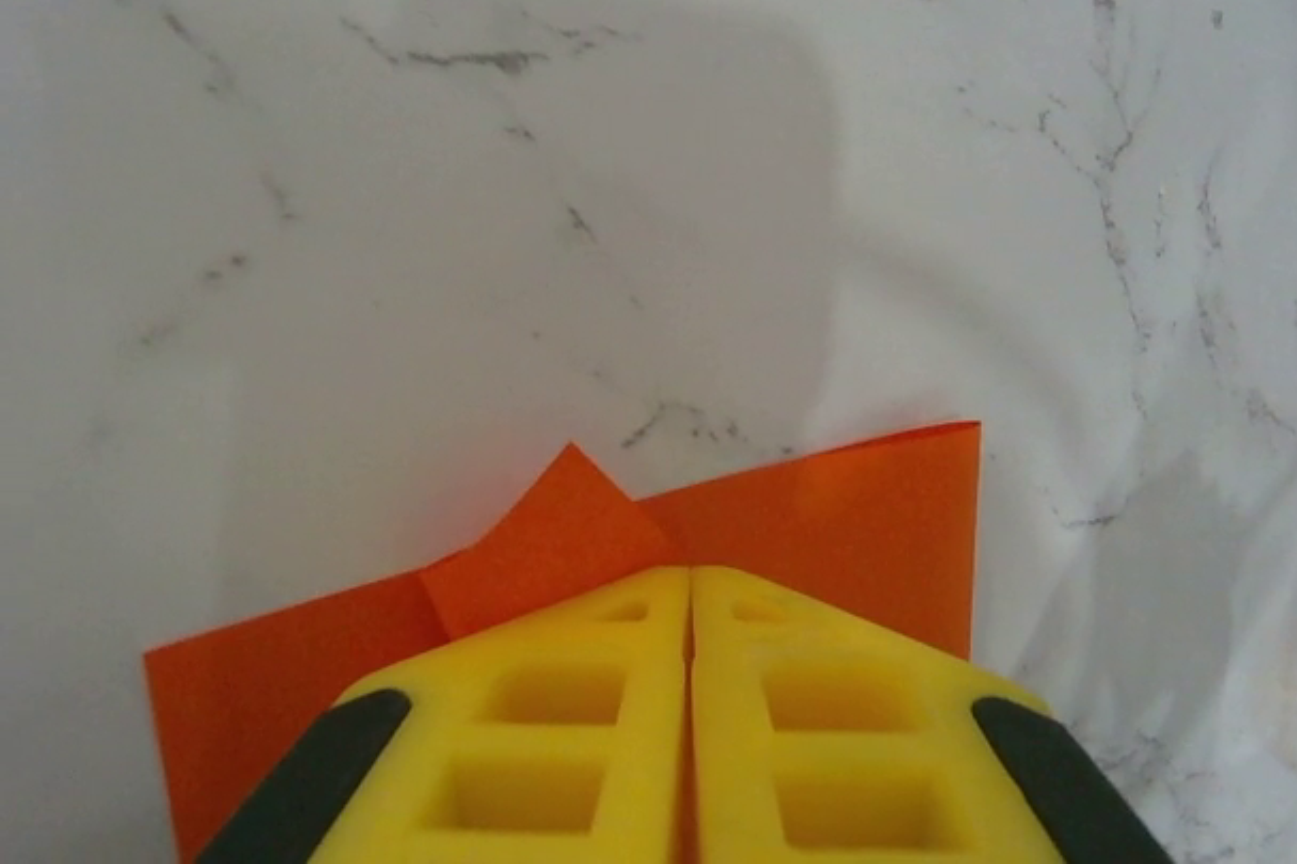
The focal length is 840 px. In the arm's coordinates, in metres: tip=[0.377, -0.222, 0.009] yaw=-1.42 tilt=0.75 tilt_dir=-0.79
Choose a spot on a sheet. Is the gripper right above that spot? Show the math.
Sheet: at (865, 523)
Spot straight below the gripper: (688, 608)
Offset right in the picture ≈ 0.028 m
Offset up in the picture ≈ 0.006 m
Picture right, in the arm's axes = (cos(yaw), sin(yaw)) = (cos(-1.42), sin(-1.42)) = (0.150, -0.989)
Picture up, in the arm's axes = (-sin(yaw), cos(yaw)) = (0.989, 0.150)
Move = offset right × picture right + offset up × picture up = 0.028 × (0.150, -0.989) + 0.006 × (0.989, 0.150) = (0.010, -0.027) m
Goal = tip + move = (0.377, -0.222) + (0.010, -0.027) = (0.387, -0.249) m
Length of the move = √(0.010² + (-0.027)²) = 0.029 m
Lined up (within 0.02 m)? 0.029 ≥ 0.02, so no
